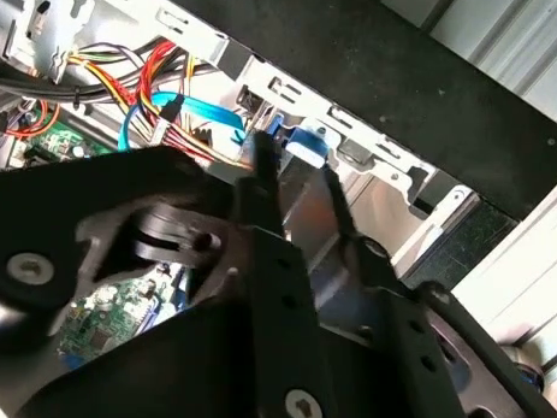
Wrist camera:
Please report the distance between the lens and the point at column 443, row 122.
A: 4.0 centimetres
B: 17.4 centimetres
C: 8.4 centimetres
B
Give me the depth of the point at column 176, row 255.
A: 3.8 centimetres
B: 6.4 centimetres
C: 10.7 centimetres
C
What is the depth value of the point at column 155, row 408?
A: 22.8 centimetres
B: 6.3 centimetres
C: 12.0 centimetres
B
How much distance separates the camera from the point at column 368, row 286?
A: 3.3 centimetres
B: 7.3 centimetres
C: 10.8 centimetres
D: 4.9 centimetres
C
